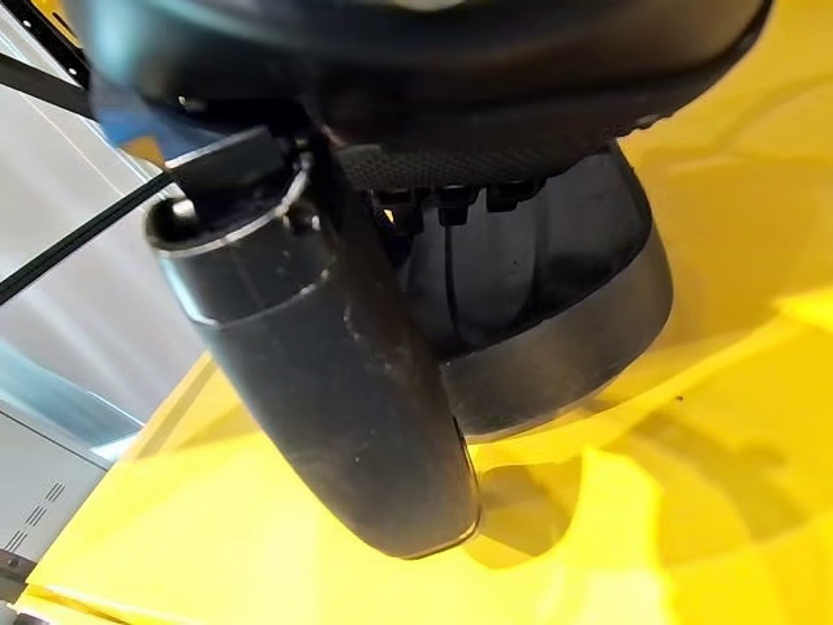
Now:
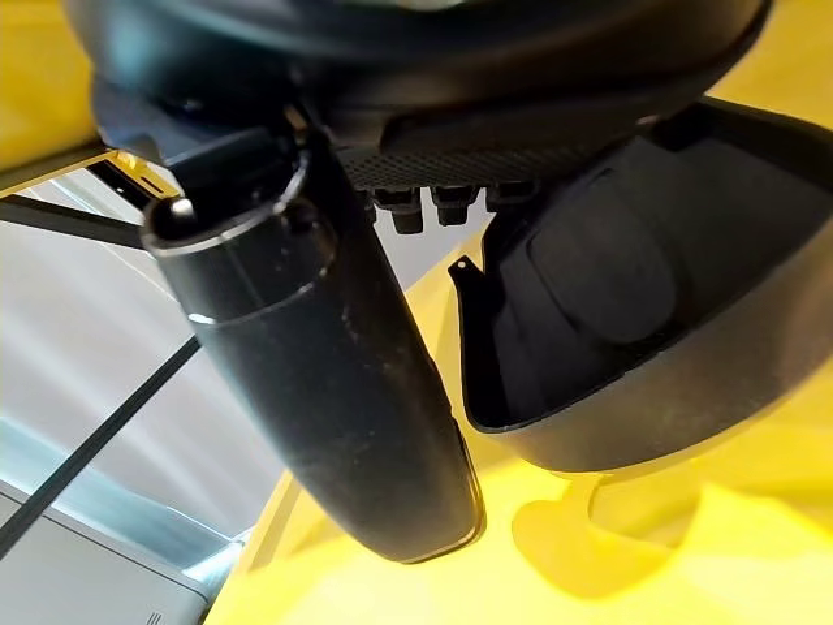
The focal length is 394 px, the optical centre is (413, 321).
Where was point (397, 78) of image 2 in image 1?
on the gripper
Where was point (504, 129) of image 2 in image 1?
on the gripper
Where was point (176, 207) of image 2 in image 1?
on the gripper
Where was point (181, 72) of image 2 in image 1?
on the gripper
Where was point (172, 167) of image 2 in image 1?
on the gripper
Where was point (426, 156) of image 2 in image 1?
on the gripper
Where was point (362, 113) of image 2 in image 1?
on the gripper
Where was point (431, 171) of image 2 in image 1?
on the gripper
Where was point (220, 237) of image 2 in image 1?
on the gripper
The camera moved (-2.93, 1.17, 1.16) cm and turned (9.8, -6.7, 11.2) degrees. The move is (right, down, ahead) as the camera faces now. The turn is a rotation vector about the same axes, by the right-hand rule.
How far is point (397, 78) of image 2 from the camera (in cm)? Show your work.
In image 1: it moves with the camera, so can't triangulate
Estimated depth: about 5.1 cm
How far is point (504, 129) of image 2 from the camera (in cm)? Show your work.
In image 1: it moves with the camera, so can't triangulate
Estimated depth: about 5.9 cm
